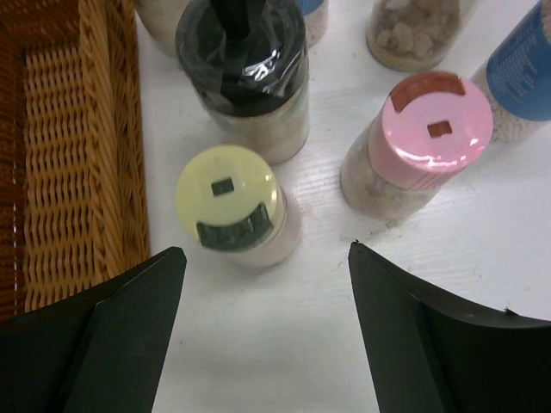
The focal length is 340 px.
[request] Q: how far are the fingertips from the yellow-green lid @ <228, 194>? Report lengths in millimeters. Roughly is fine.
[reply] 31 mm
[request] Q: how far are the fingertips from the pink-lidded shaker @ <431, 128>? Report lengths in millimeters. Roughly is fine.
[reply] 89 mm
